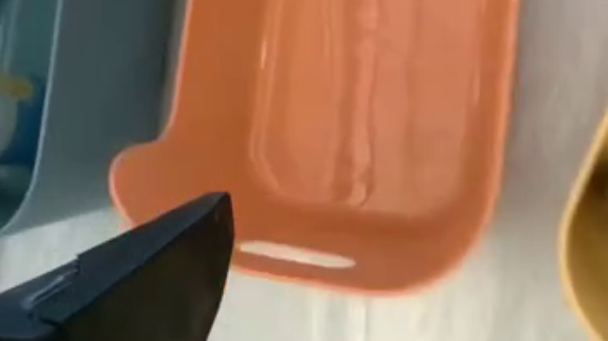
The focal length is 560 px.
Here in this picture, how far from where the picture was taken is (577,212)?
232 mm

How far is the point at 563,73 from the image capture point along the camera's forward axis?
12.46 inches

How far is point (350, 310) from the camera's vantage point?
0.363 meters

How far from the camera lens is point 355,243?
30.8cm

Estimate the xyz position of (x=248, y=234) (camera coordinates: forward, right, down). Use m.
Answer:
(0.302, -0.028, 0.033)

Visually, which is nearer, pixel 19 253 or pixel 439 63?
pixel 439 63

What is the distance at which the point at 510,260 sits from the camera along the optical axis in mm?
328

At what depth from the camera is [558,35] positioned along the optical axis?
31.8 cm

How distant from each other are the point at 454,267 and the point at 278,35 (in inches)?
8.58

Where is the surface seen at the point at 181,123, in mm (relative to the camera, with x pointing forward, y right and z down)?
(323, -68, -27)

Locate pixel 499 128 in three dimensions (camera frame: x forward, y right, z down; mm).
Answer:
(217, 78, -17)

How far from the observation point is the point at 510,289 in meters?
0.328

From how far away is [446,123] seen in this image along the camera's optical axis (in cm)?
33.4

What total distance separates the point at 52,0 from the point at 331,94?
249 mm

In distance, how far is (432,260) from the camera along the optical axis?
247 millimetres

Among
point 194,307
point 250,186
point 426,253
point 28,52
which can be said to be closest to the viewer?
point 194,307

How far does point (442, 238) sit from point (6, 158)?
0.288 metres

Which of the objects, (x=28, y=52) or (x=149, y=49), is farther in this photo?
(x=28, y=52)

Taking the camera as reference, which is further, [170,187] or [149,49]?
[149,49]

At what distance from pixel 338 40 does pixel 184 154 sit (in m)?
0.122

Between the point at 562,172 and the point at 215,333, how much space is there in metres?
0.250

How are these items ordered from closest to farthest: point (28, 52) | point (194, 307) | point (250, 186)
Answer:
point (194, 307) < point (250, 186) < point (28, 52)

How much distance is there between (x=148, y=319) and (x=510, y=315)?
0.293 metres
